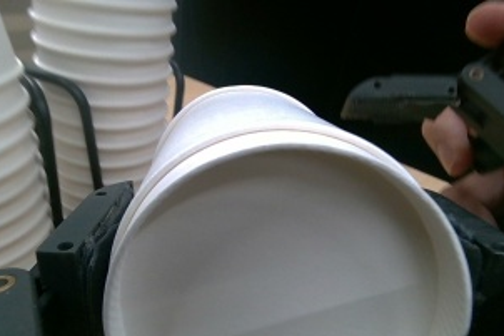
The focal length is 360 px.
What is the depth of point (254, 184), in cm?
6.7
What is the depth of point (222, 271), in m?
0.071
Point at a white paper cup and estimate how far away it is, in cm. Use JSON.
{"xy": [289, 264], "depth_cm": 7.0}
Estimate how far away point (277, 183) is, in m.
0.067
